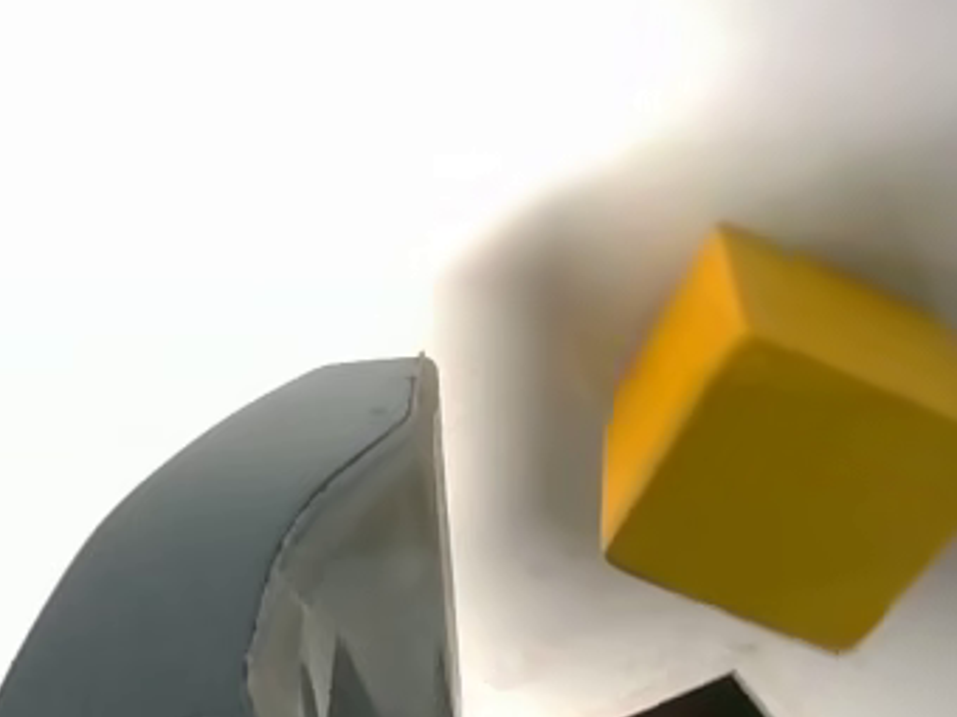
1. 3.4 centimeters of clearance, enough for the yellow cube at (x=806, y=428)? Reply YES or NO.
NO.
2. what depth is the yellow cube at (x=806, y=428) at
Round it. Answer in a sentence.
The photo places the yellow cube at (x=806, y=428) at a depth of 14 centimeters.
